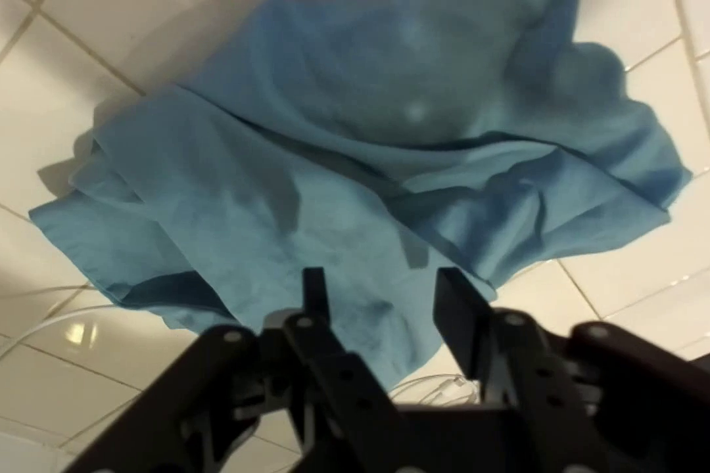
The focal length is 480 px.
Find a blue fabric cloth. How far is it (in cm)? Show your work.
Pixel: (397, 138)
Edge pixels: (134, 307), (581, 44)
Size in pixels = sqrt((581 - 134)**2 + (307 - 44)**2) = 519 px
Actual size ~ 28.4 cm
Distance from the camera = focal length * actual size / size in pixels = 480 * 28.4 / 519 = 26.3 cm
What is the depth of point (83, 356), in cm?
37.5
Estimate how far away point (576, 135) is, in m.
0.25
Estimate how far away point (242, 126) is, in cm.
23.2
